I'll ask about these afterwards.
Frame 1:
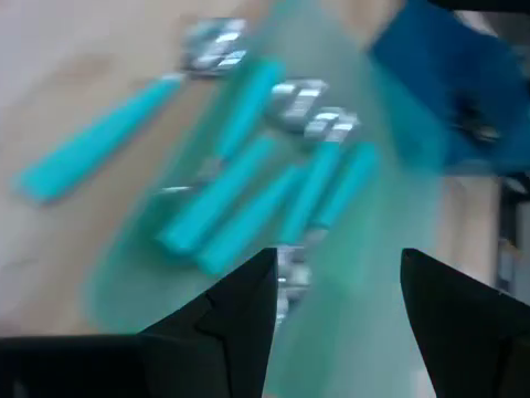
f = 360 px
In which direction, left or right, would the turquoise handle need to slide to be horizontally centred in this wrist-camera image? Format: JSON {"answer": "right"}
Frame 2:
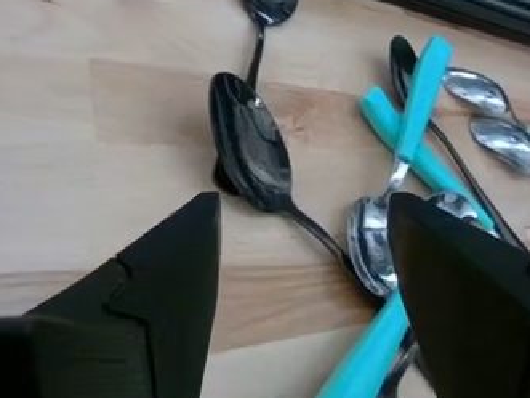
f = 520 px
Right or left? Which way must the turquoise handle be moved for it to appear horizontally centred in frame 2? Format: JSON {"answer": "left"}
